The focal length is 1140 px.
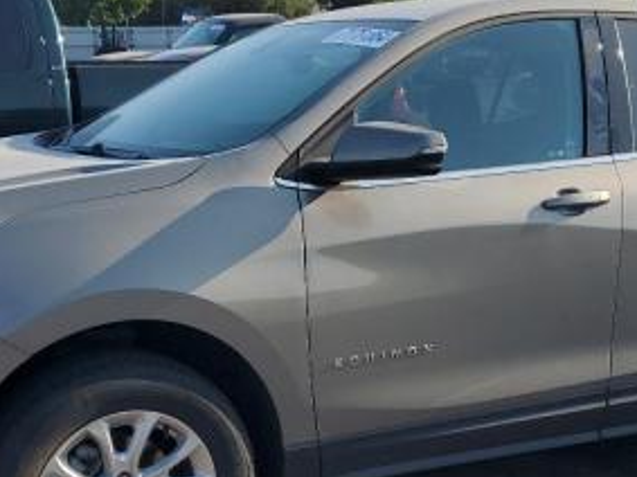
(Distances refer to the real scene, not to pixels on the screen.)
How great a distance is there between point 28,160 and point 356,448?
1462 mm

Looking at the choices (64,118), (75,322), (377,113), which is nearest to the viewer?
(75,322)

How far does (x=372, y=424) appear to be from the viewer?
3.56m

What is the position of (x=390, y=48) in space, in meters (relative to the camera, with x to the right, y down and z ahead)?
(0.23, -0.61, 3.73)

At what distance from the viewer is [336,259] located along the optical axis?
3424 millimetres

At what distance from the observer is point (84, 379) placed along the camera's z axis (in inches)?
122

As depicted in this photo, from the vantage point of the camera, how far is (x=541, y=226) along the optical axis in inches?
148

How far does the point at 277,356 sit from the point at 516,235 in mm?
920

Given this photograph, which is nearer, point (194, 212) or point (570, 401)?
point (194, 212)

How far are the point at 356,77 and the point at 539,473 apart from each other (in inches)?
73.4

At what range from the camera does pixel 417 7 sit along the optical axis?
4.14 meters

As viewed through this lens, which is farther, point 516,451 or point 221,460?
point 516,451

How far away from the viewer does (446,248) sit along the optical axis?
3.59m

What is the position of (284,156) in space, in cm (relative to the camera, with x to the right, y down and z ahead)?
(-10, -25, 344)

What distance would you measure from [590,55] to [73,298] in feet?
6.78

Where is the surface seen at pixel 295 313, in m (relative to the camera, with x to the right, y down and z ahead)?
(-0.07, 0.22, 3.36)

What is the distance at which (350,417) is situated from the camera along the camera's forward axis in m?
3.51

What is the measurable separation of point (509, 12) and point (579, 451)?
74.8 inches

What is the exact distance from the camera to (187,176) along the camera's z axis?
3347 millimetres

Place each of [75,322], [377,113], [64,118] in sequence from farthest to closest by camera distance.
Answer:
[64,118] > [377,113] > [75,322]

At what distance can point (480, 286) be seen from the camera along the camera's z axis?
144 inches

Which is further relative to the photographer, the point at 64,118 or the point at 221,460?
the point at 64,118

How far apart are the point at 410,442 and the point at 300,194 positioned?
2.91 ft
